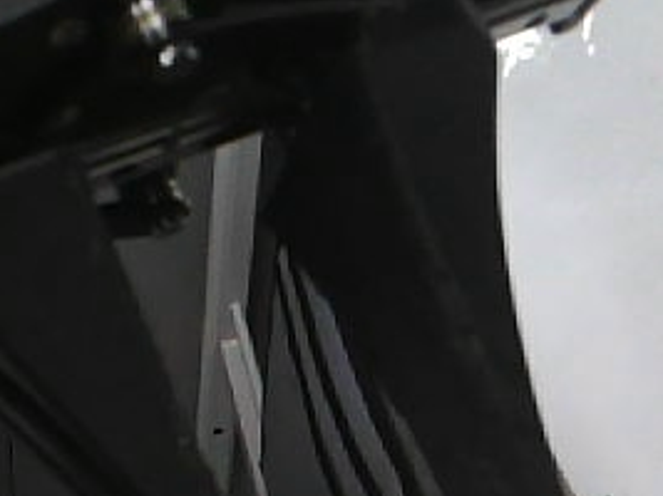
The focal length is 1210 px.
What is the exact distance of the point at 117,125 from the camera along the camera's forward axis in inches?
6.63

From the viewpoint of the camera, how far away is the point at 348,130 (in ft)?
0.55

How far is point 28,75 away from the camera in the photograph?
0.15m

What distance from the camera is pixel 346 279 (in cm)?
18.4

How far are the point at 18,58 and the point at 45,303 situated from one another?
0.03m

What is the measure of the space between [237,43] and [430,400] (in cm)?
5.7

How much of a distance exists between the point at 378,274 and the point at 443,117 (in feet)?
0.08

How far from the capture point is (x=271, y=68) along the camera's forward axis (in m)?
0.17

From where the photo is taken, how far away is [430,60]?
0.544 ft

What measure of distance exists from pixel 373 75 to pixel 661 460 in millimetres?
187

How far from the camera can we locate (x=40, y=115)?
0.524ft

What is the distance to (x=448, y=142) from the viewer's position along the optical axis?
6.47 inches

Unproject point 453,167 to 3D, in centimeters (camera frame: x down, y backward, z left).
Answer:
(-1.1, -16.4, -1.6)

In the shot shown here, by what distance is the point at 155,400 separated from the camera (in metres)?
0.14

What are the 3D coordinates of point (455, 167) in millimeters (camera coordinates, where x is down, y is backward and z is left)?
(-11, -164, -17)

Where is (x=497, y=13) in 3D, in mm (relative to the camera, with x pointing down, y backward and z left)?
(-35, -188, -25)

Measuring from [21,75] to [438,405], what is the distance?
7.2cm
